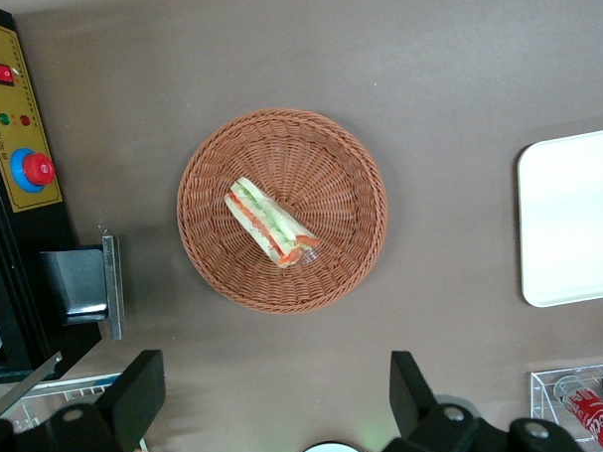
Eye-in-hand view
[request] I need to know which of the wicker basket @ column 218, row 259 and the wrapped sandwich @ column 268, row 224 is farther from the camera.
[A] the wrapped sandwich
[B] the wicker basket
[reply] B
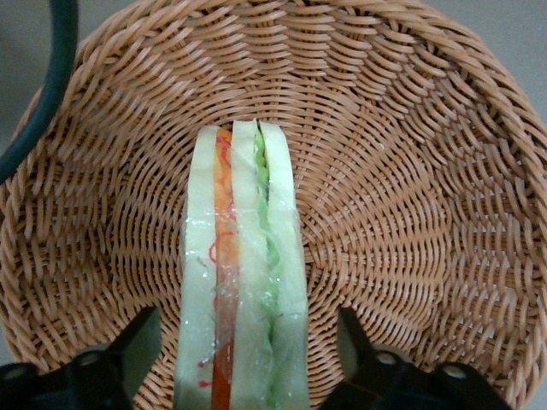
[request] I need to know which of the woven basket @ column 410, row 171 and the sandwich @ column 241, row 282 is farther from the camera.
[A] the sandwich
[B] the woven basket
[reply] B
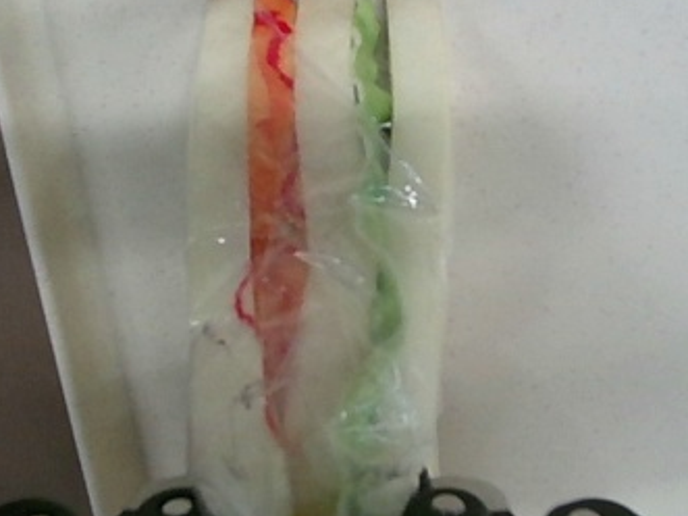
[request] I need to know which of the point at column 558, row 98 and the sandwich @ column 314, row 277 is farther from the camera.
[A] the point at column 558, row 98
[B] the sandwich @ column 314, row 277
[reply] A
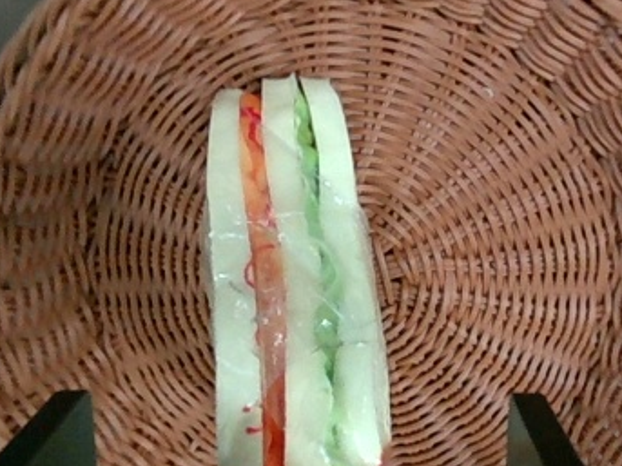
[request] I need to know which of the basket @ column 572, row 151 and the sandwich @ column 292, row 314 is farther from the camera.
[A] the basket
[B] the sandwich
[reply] A
